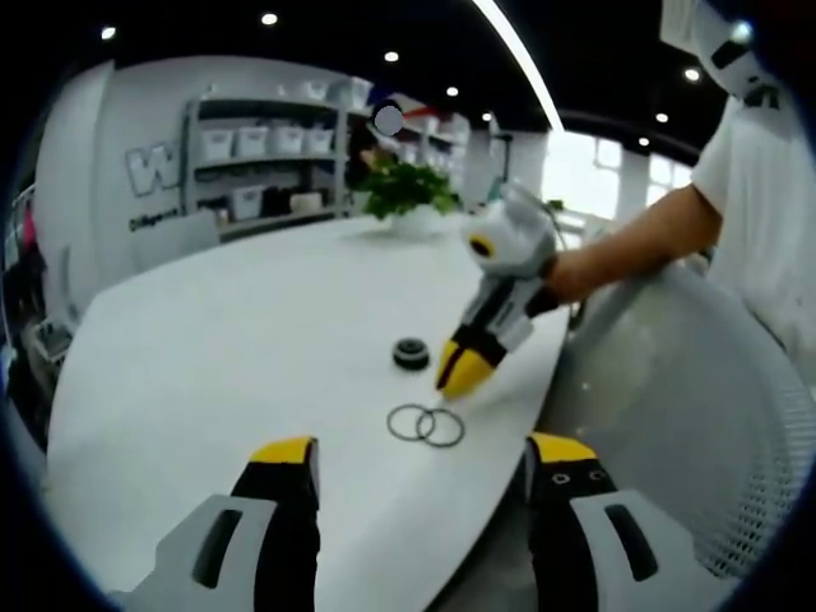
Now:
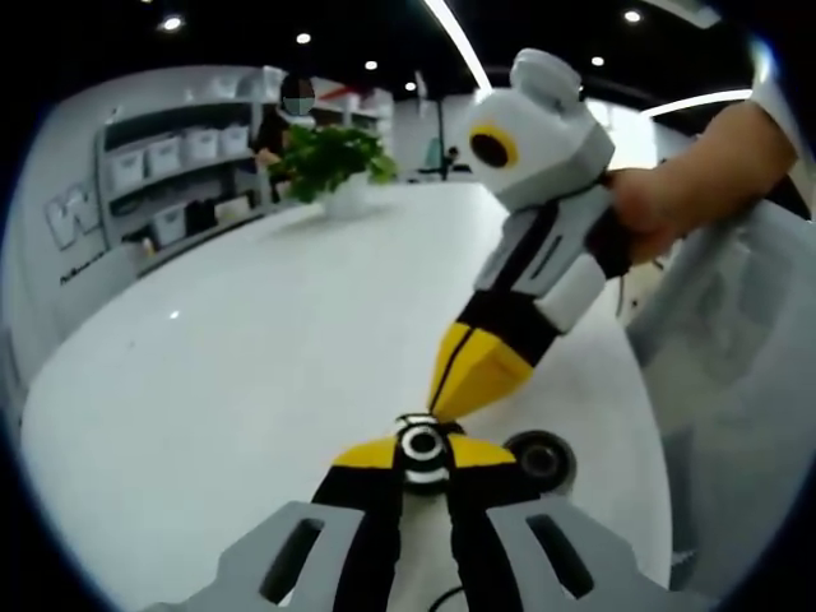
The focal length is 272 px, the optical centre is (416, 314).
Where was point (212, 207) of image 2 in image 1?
[288, 196]
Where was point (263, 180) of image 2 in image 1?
[338, 182]
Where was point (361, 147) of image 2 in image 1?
[428, 186]
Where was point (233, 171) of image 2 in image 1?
[312, 167]
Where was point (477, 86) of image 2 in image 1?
[550, 126]
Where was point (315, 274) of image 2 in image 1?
[380, 275]
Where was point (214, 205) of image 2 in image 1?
[291, 195]
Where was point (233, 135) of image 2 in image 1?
[318, 137]
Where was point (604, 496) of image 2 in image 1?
[495, 400]
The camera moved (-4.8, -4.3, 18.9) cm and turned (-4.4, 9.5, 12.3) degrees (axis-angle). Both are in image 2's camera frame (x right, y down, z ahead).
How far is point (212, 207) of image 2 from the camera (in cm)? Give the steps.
Same point in image 1: (288, 196)
Lens distortion: too large to triangulate
Estimated depth ≈ 167.6 cm
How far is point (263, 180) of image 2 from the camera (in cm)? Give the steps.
Same point in image 1: (338, 182)
Lens distortion: too large to triangulate
Estimated depth ≈ 190.0 cm
